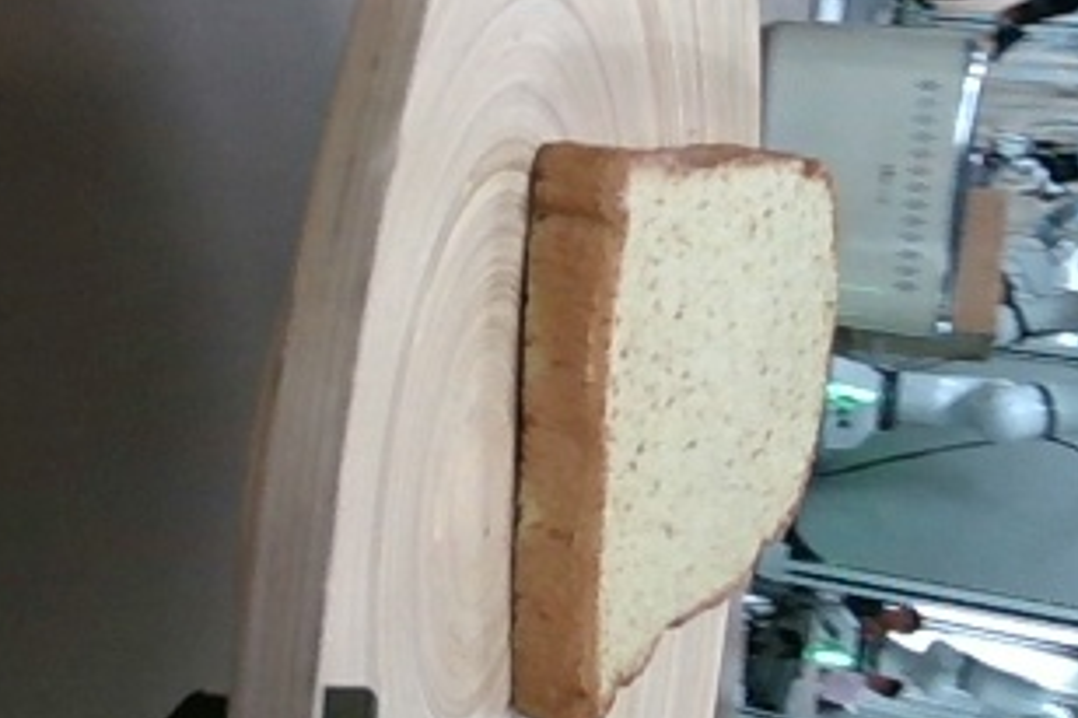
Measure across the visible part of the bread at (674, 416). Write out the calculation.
Actual size ≈ 8.8 cm
Endpoints: (668, 624), (684, 148)
Size in the image = √((684 - 668)² + (624 - 148)²) = 476 px
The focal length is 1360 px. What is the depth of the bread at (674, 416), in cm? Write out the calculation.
Distance = focal length × actual size / size in the image = 1360 × 8.8 / 476 = 25.1 cm
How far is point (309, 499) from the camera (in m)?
0.12
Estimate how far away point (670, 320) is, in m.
0.23
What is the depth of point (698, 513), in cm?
25.3
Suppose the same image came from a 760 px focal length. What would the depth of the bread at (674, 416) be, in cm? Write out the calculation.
Distance = focal length × actual size / size in the image = 760 × 8.8 / 476 = 14.1 cm
